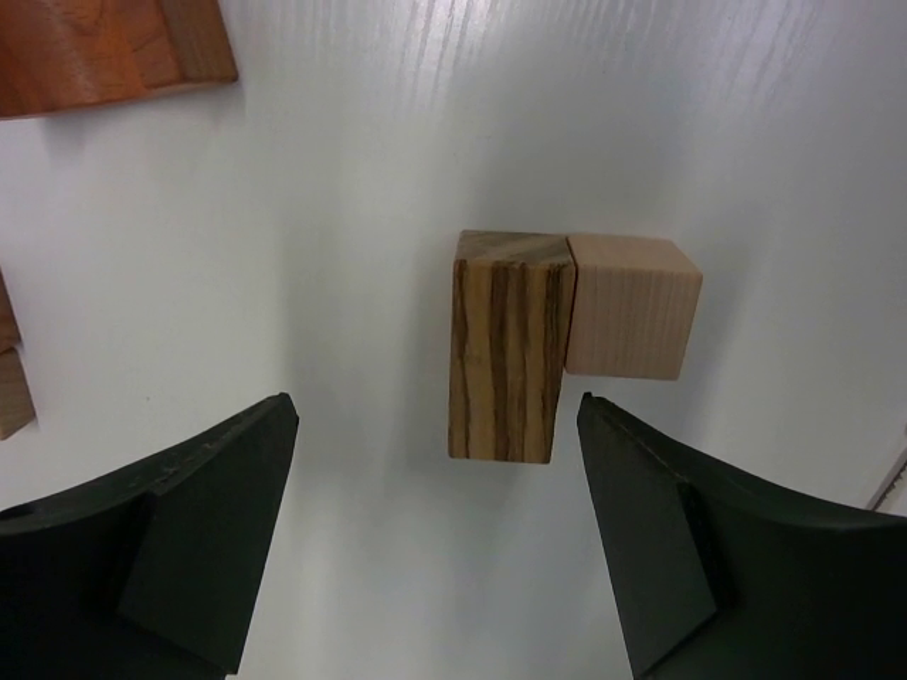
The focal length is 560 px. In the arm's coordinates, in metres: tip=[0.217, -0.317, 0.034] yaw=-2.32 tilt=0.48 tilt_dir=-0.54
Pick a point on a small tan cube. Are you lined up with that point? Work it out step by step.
Small tan cube: at (638, 284)
Spot straight below the gripper: (447, 362)
Offset right in the image ~ 0.049 m
Offset up in the image ~ 0.036 m
Image right, in the arm's axes = (cos(yaw), sin(yaw)) = (cos(-2.32), sin(-2.32)) = (-0.681, -0.732)
Image up, in the arm's axes = (-sin(yaw), cos(yaw)) = (0.732, -0.681)
Move = offset right * image right + offset up * image up = 0.049 * (-0.681, -0.732) + 0.036 * (0.732, -0.681) = (-0.007, -0.060) m
Target = tip + move = (0.217, -0.317) + (-0.007, -0.060) = (0.210, -0.377) m
Length of the move = sqrt((-0.007)**2 + (-0.060)**2) = 0.060 m
Lined up (within 0.02 m)? 0.060 >= 0.02, so no
